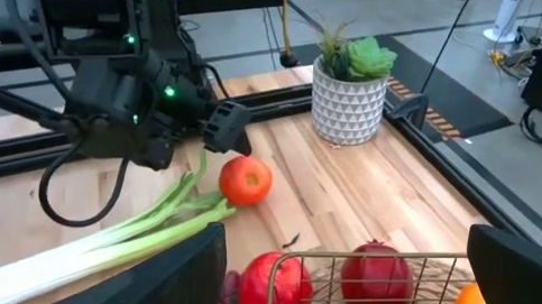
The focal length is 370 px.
How far is it, along the gripper's heading, from the fingertips to the leek at x=138, y=238? Give it in cm. Leave out the unit. 30.4
wrist camera vertical offset from the gripper axis to the leek at x=138, y=238
Give it in cm. 18.0 down
Tell me whether the leek at x=138, y=238 is left or right of the end effector. left
